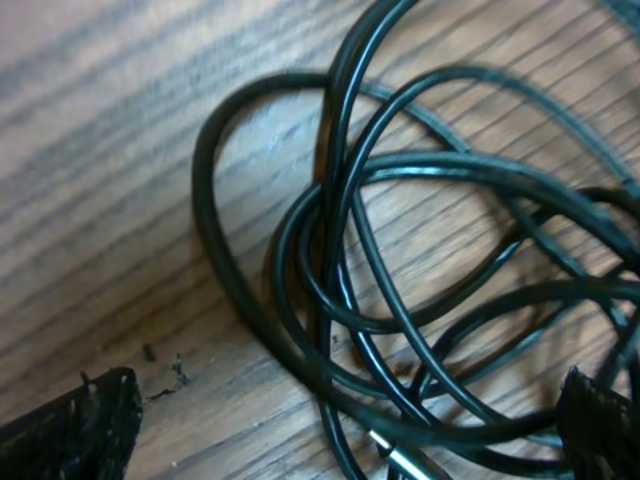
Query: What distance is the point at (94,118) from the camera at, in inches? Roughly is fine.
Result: It's 5 inches away.
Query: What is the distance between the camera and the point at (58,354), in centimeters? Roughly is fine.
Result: 12 centimeters from the camera.
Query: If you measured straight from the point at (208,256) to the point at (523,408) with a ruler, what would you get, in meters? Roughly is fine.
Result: Looks like 0.11 meters.
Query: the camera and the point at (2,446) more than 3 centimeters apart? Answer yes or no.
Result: Yes
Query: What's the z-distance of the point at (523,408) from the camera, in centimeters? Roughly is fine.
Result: 14 centimeters.
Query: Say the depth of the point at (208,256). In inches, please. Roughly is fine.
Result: Around 5 inches.
